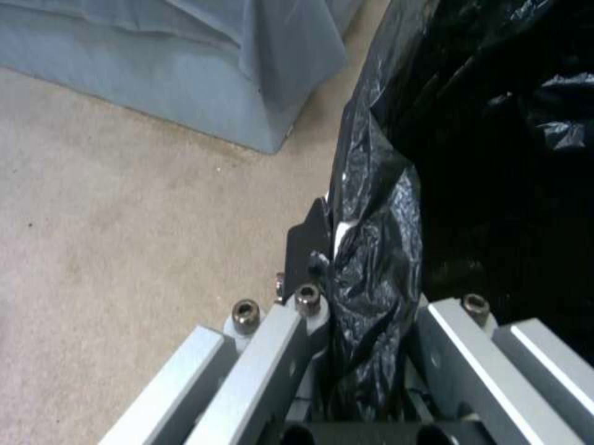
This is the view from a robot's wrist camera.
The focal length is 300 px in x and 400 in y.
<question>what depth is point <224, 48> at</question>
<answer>approx. 46 centimeters</answer>
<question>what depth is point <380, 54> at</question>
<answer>approx. 13 centimeters</answer>
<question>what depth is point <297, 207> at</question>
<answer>approx. 52 centimeters</answer>
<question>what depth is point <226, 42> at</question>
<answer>approx. 45 centimeters</answer>
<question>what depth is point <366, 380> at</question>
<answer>approx. 10 centimeters</answer>
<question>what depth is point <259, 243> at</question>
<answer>approx. 50 centimeters</answer>
